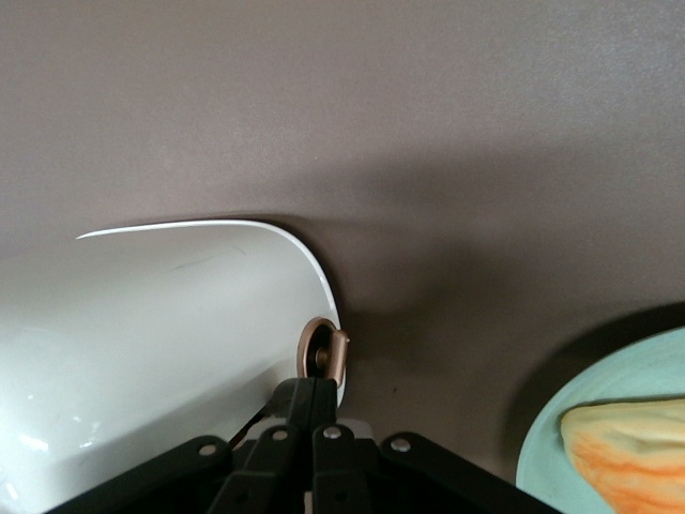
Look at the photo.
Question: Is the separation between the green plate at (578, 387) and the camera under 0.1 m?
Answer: no

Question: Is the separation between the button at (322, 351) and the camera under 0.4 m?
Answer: yes

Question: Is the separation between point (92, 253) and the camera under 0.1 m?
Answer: no

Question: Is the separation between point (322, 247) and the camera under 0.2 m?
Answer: no

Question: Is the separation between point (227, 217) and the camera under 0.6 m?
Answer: yes

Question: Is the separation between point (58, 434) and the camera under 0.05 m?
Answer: no

